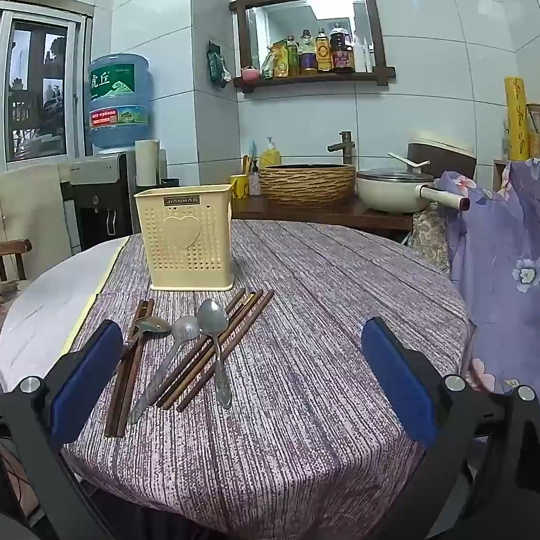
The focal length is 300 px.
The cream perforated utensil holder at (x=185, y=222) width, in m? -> It's about 0.134 m across.
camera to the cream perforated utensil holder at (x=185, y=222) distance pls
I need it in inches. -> Around 16.7 in.
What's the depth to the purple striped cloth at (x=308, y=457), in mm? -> Looks like 168 mm.
